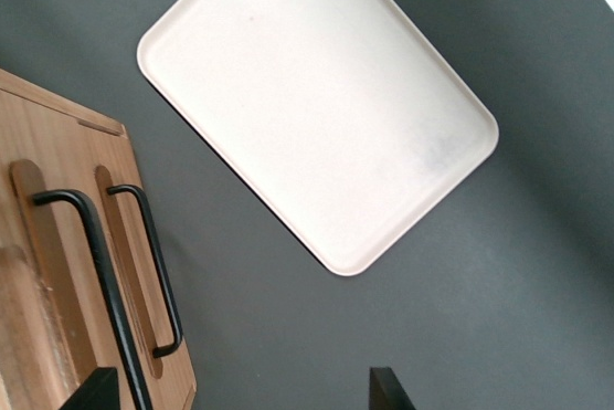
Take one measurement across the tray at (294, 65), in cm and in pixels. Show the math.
Actual size: about 26.9 cm
Edges: (234, 169), (401, 12)
Apparent size = sqrt((401 - 234)^2 + (169 - 12)^2) = 229 px
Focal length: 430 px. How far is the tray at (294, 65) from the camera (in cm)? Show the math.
Distance = focal length * actual size / apparent size = 430 * 26.9 / 229 = 50.5 cm
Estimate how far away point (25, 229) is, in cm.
23.8
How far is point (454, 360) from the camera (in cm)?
54.8
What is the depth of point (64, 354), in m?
0.245
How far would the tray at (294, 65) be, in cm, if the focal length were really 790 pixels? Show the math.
Distance = focal length * actual size / apparent size = 790 * 26.9 / 229 = 92.8 cm
